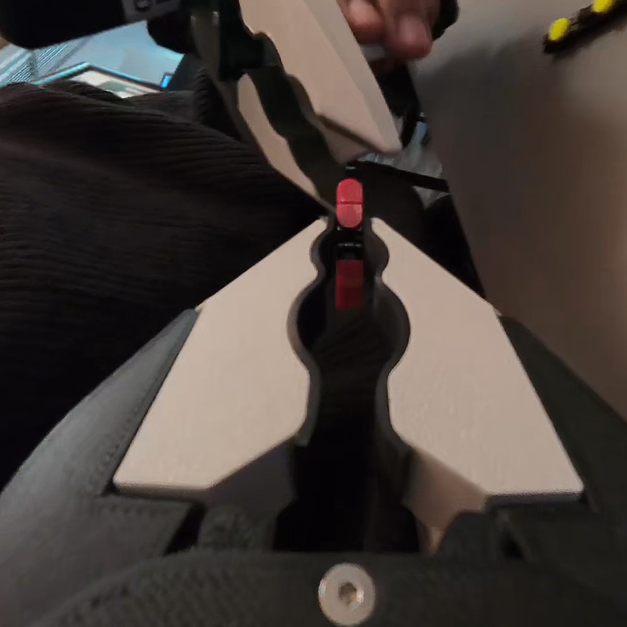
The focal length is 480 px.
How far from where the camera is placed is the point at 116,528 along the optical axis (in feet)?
0.213

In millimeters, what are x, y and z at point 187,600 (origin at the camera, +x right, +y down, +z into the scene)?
(-13, 29, 54)

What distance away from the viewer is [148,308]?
0.919 ft

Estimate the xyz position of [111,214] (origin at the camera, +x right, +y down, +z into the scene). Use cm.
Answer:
(-12.7, -6.6, 31.2)

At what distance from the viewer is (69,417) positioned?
0.079 metres

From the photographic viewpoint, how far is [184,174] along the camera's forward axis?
0.349 meters

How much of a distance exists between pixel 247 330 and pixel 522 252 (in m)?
0.135

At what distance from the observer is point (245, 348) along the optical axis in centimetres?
8.9

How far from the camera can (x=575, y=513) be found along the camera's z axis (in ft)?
0.204

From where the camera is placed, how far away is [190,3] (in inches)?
8.60

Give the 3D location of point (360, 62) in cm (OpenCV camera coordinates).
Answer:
(1.4, -7.6, 13.5)

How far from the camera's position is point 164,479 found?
0.229 feet

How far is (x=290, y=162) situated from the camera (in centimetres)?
17.9
